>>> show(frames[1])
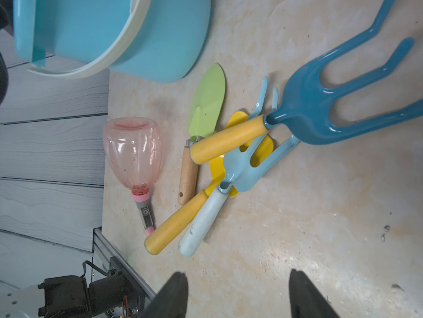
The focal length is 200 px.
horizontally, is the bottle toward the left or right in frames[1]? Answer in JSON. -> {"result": "left"}
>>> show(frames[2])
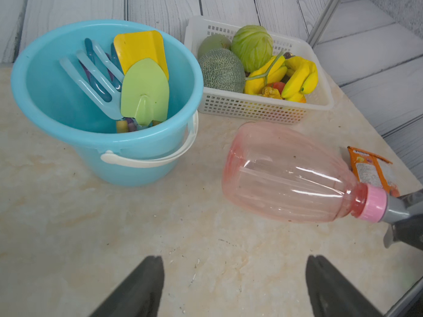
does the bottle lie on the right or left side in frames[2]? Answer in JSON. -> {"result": "right"}
